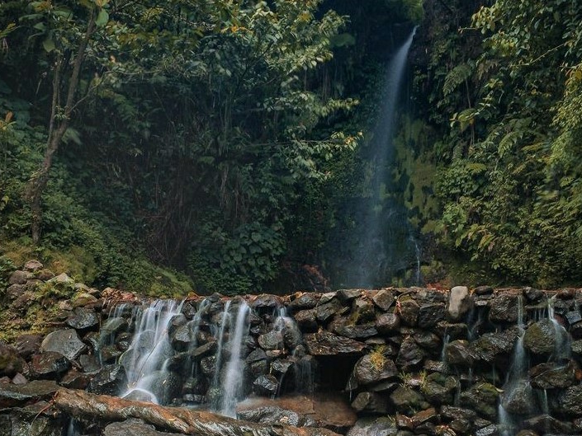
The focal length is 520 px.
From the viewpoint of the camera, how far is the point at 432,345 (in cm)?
655

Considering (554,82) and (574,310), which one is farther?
(554,82)

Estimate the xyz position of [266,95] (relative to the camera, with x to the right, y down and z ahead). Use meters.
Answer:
(-0.62, -3.09, 13.19)

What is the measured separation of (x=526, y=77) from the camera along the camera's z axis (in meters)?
10.8

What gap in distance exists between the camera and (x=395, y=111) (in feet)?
50.4

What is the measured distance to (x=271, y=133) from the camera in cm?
1373

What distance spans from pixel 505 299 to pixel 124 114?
972 centimetres

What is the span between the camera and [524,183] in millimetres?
10425

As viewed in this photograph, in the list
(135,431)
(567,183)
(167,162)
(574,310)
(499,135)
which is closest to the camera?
(135,431)

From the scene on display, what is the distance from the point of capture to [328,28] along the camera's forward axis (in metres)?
13.2

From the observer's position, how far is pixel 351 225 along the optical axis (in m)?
14.4

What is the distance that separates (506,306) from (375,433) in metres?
2.22

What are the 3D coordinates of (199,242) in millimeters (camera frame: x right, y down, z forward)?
(-2221, 600, 12714)

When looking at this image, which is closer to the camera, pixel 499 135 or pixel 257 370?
pixel 257 370

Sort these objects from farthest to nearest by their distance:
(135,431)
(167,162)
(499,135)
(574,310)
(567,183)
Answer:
(167,162), (499,135), (567,183), (574,310), (135,431)

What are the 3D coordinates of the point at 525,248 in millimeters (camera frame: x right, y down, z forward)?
(4419, 576, 9901)

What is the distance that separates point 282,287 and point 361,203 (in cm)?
333

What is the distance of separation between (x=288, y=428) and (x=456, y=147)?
9.11 m

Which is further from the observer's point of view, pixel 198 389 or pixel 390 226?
pixel 390 226

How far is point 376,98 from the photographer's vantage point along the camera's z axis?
15694mm

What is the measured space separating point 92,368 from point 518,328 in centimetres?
568

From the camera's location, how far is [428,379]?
20.9 feet

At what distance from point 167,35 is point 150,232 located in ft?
15.4
